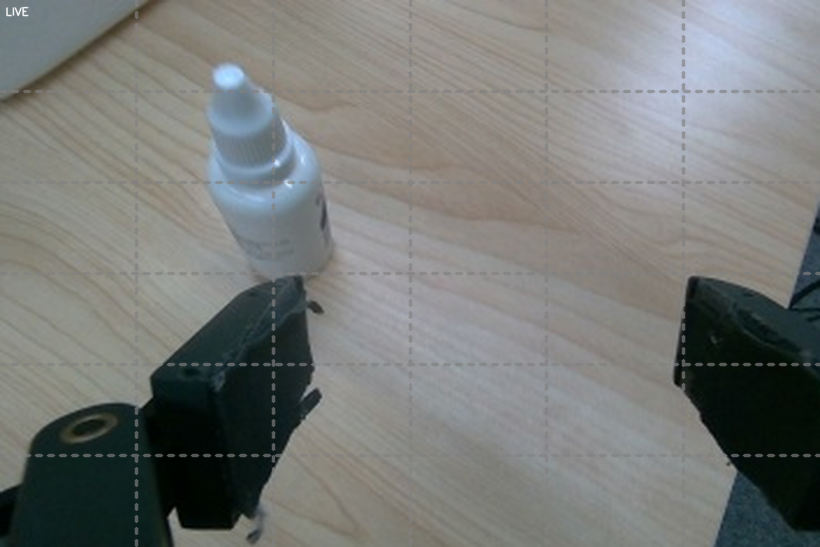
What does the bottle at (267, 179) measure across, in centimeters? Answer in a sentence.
The breadth of the bottle at (267, 179) is about 3.0cm.

